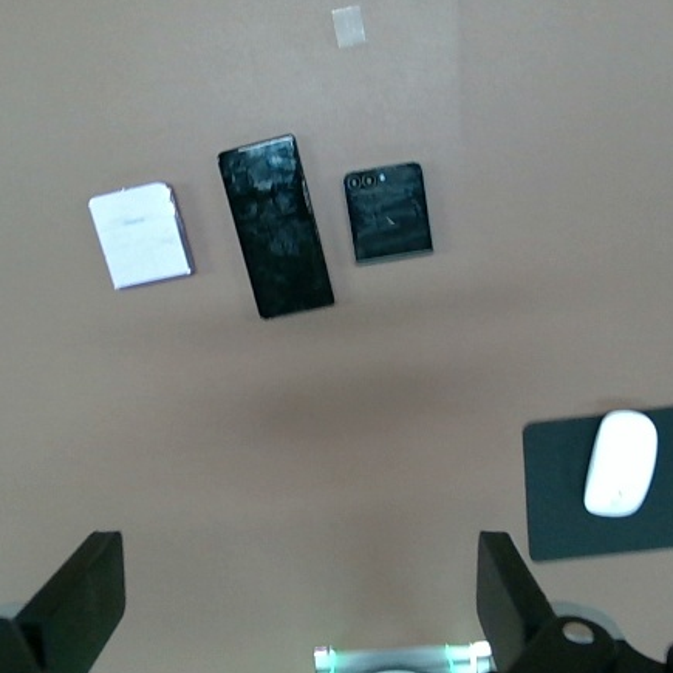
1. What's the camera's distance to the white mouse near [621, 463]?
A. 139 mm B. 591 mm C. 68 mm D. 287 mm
B
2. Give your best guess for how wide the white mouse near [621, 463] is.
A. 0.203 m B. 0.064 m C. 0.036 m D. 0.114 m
B
